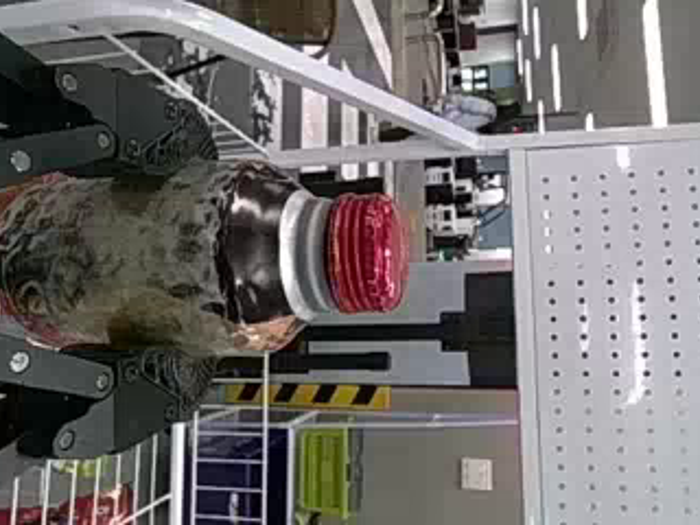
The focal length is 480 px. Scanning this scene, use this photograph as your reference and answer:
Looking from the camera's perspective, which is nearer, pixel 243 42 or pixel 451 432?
pixel 243 42

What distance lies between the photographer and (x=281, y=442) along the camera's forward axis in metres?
1.880

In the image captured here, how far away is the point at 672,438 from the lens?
1.235 ft

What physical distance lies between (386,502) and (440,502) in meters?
0.234

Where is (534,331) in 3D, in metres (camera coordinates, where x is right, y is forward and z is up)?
(0.165, 0.412, -0.062)

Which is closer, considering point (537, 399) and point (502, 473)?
point (537, 399)

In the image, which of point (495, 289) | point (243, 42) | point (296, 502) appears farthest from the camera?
point (296, 502)

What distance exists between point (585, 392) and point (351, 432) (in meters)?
1.554

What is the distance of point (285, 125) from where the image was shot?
303.8cm

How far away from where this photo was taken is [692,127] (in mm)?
403

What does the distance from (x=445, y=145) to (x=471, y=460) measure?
5.862 feet

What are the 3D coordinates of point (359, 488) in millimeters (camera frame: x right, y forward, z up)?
(44, 1941, -929)

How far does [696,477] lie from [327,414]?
179.2 cm

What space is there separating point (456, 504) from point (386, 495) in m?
0.296

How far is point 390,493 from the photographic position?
200.3cm

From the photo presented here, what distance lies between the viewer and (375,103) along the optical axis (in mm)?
356

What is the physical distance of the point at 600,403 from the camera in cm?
39.3

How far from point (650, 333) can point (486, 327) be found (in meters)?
0.912

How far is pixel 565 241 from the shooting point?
1.360ft

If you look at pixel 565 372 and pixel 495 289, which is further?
pixel 495 289

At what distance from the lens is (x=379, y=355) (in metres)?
1.618

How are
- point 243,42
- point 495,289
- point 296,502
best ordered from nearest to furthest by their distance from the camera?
point 243,42 → point 495,289 → point 296,502

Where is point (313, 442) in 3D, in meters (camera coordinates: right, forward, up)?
(-0.136, 1.844, -0.698)
